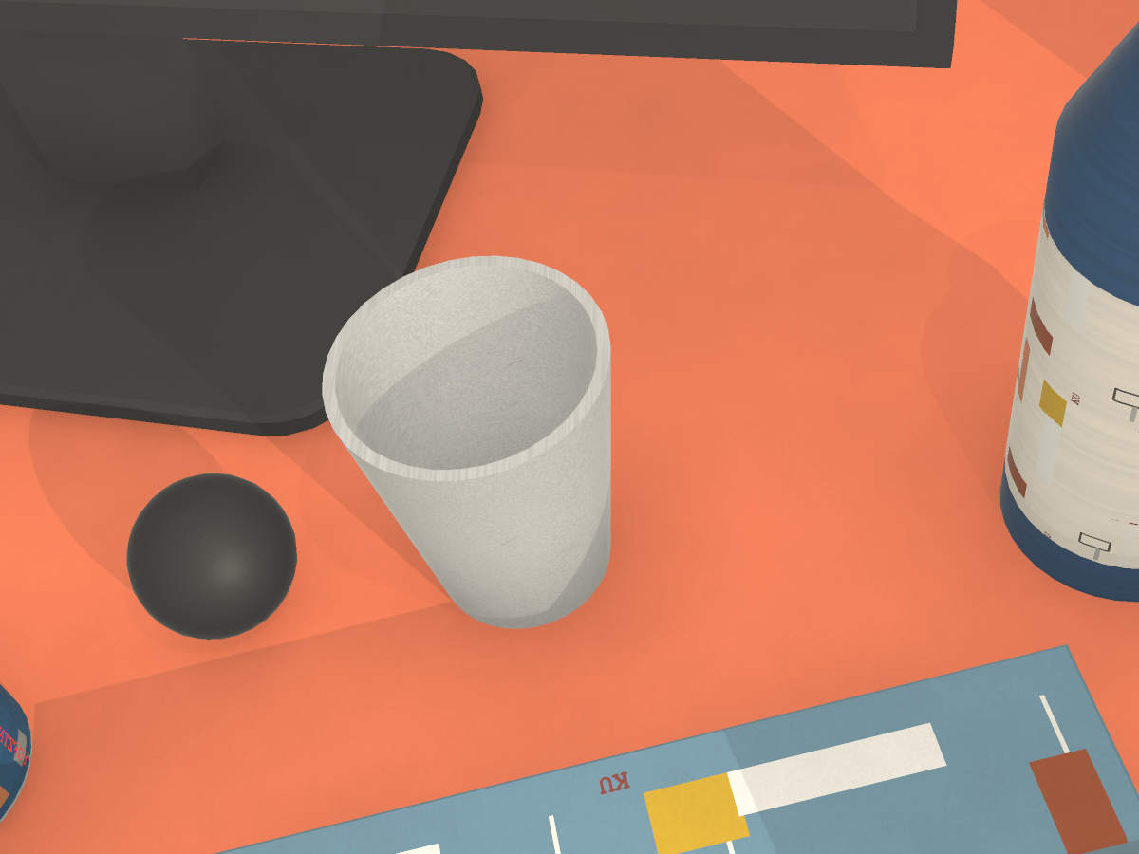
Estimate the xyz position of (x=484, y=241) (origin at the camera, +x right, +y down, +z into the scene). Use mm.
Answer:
(-27, -59, 460)

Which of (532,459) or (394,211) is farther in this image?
(394,211)

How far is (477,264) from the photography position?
1.117ft

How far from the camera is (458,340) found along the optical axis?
35.6 centimetres

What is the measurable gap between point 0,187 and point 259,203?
0.10 metres

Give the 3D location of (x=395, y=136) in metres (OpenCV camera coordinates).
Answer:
(-0.059, -0.098, 0.483)

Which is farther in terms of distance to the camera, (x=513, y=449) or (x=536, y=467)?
(x=513, y=449)

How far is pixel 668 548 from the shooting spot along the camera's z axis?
0.38m

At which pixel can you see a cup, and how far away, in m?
[481,401], 0.371 m

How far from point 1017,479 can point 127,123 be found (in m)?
0.30

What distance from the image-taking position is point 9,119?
0.52 metres

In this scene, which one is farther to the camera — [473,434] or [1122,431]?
[473,434]

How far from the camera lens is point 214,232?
46.7 centimetres

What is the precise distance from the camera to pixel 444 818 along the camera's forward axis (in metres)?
0.30

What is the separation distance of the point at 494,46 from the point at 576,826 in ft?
0.68

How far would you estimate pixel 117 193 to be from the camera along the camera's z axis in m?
0.49

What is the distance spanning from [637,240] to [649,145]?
4.4 cm

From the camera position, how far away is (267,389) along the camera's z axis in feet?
1.38
